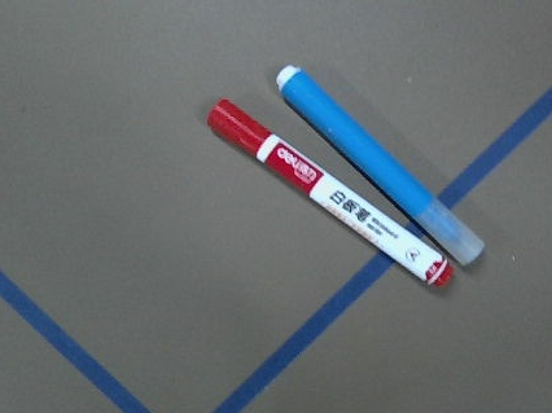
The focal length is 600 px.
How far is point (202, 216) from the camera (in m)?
0.306
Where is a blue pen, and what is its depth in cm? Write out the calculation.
Location: (301, 91)
Edge pixels: (280, 71), (475, 257)
Span in pixels = √((475 − 280)² + (257 − 71)²) = 269 px
Actual span ≈ 13.1 cm
Depth = focal length × actual span / span in pixels = 600 × 13.1 / 269 = 29.2 cm
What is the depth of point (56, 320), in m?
0.310
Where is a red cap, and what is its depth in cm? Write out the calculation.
Location: (228, 121)
Edge pixels: (213, 109), (259, 144)
Span in pixels = √((259 − 213)² + (144 − 109)²) = 58 px
Actual span ≈ 2.9 cm
Depth = focal length × actual span / span in pixels = 600 × 2.9 / 58 = 30.0 cm
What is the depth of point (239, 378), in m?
0.308
